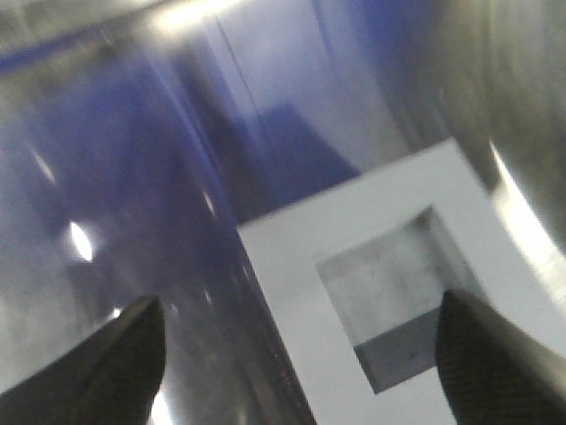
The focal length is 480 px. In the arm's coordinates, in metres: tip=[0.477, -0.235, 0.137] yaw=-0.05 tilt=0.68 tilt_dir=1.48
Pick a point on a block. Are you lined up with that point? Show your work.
Block: at (293, 285)
Spot straight below the gripper: (297, 335)
Gap right in the picture ≈ -0.002 m
Gap up in the picture ≈ 0.016 m
Picture right, in the arm's axes = (cos(yaw), sin(yaw)) = (cos(-0.05), sin(-0.05)) = (0.999, -0.050)
Picture up, in the arm's axes = (-sin(yaw), cos(yaw)) = (0.050, 0.999)
Move = gap right · picture right + gap up · picture up = -0.002 · (0.999, -0.050) + 0.016 · (0.050, 0.999) = (-0.001, 0.016) m
New position = tip + move = (0.477, -0.235) + (-0.001, 0.016) = (0.476, -0.219) m
Distance to move = √((-0.001)² + 0.016²) = 0.016 m
Lined up (within 0.02 m)? 0.016 < 0.02, so yes
